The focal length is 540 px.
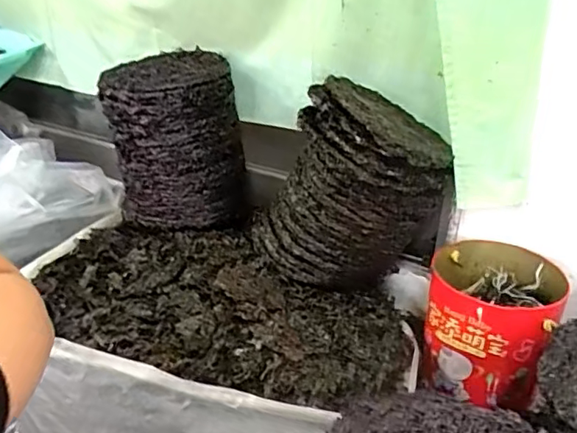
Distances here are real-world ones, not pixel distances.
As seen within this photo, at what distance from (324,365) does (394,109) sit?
0.389m

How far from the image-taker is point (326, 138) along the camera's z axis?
0.708 meters

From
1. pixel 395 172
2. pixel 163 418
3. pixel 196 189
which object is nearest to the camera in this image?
pixel 163 418

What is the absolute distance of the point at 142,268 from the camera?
2.571ft

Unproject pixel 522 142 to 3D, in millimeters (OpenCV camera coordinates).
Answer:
(305, -96, 705)

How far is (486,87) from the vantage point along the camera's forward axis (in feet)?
2.266

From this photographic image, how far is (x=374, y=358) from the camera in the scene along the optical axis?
69.3 cm

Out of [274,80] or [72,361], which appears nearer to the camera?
[72,361]

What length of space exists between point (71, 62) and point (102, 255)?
1.592ft

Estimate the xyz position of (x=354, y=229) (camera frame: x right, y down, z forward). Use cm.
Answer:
(8.8, 1.7, 72.6)

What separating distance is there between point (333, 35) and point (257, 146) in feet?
1.518

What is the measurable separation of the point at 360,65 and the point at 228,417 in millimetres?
540

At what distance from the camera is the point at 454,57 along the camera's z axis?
0.681 meters

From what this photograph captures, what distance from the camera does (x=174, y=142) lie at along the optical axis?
80.4 centimetres

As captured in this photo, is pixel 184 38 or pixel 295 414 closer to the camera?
pixel 295 414

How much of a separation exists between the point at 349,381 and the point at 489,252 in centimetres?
29.6

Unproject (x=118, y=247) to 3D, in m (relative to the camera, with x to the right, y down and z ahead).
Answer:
(-0.253, 0.045, 0.808)

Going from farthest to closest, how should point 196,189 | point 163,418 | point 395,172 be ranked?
point 196,189, point 395,172, point 163,418

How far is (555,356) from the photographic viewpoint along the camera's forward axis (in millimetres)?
593

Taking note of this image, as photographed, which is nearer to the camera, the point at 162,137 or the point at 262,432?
the point at 262,432

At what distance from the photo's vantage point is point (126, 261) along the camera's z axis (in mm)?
792

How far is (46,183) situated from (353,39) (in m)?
0.565

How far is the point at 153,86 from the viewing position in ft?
2.546
